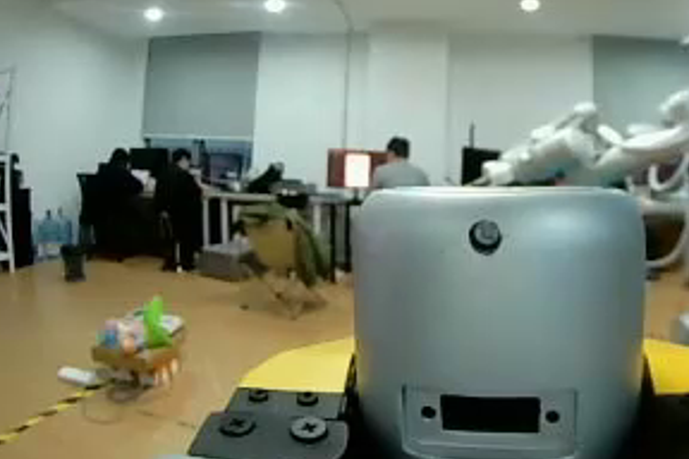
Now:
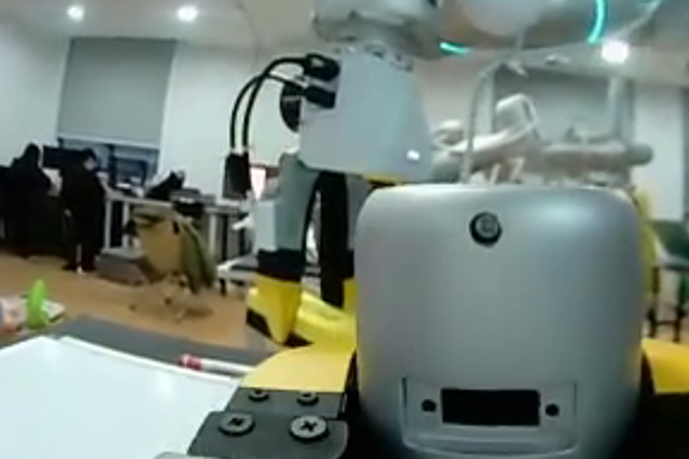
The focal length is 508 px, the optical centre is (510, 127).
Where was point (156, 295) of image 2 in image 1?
[266, 290]
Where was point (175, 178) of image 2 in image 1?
[274, 170]
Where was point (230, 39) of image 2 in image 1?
[322, 27]
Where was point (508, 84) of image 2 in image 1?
[610, 56]
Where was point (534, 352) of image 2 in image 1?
moved
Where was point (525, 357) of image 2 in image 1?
moved
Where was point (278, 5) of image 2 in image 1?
out of view
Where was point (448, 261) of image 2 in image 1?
moved
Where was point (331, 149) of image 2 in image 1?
out of view
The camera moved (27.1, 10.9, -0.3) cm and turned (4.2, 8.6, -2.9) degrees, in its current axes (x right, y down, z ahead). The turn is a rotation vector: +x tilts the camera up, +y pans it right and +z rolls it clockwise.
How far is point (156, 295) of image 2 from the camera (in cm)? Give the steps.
In image 1: (266, 290)
Lens distortion: too large to triangulate
Depth by eye ≈ 318.4 cm
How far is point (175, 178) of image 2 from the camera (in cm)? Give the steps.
In image 1: (274, 170)
Lens distortion: too large to triangulate
Depth by eye ≈ 407.4 cm
